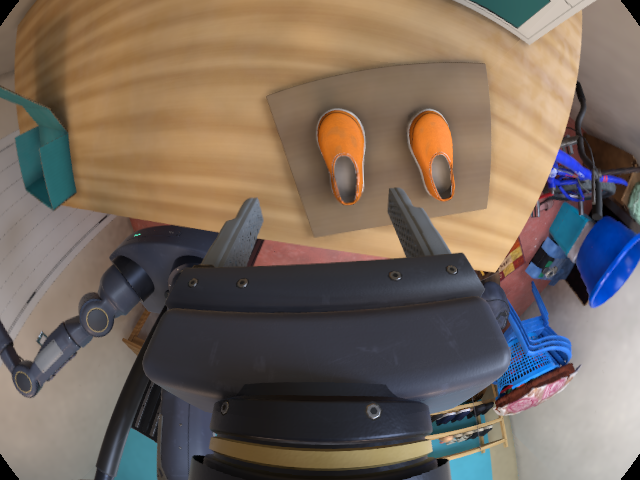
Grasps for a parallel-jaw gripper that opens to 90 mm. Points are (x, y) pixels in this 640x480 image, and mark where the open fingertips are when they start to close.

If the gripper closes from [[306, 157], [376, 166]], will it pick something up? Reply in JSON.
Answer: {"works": true}

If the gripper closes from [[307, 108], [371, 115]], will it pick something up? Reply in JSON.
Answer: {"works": false, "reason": "slips"}

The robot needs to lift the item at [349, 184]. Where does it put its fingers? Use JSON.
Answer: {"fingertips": [[311, 154], [371, 156]]}

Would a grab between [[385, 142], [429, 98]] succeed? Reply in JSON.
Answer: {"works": false, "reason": "slips"}

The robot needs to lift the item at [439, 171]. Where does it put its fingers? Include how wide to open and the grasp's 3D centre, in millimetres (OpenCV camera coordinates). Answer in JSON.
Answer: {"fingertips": [[403, 160], [455, 151]], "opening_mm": 68, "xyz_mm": [128, -99, 236]}

